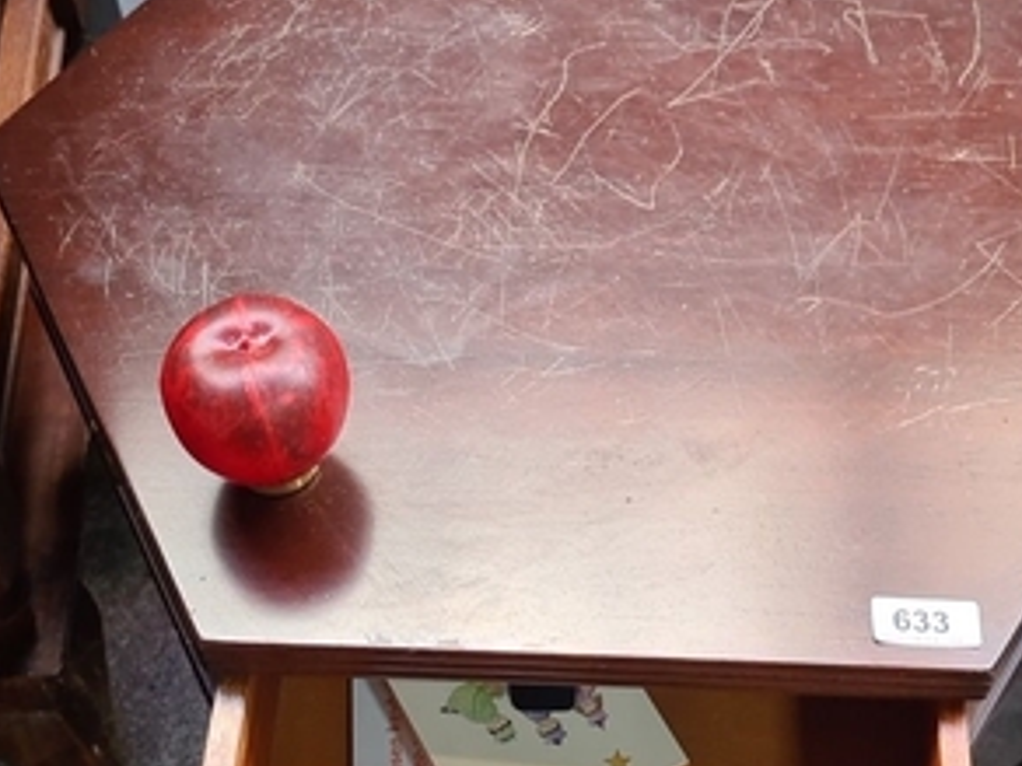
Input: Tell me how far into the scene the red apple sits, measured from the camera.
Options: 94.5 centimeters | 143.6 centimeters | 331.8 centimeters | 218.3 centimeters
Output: 94.5 centimeters
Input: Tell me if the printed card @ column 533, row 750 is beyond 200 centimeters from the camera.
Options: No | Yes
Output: No
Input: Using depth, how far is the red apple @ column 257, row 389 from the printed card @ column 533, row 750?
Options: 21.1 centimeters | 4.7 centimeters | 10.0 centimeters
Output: 21.1 centimeters
